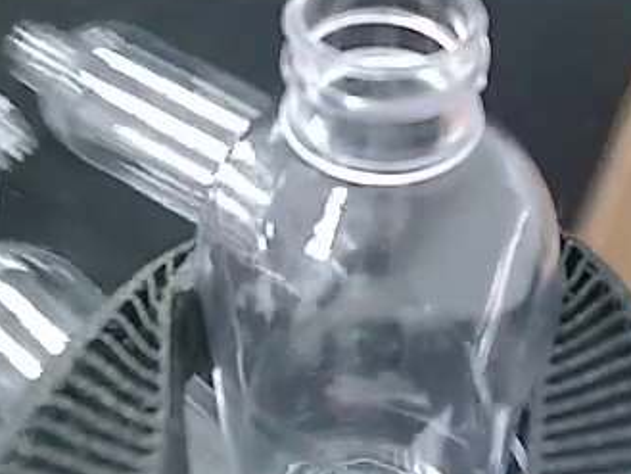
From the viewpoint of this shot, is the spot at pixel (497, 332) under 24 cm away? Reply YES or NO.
YES.

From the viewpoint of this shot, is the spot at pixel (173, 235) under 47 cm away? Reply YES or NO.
YES.

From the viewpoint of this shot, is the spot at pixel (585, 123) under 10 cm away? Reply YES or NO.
NO.

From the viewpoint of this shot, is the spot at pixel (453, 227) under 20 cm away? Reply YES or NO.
YES.

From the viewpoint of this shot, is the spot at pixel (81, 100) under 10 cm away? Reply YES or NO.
NO.

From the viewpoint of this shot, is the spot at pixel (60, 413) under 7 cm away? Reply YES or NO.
NO.

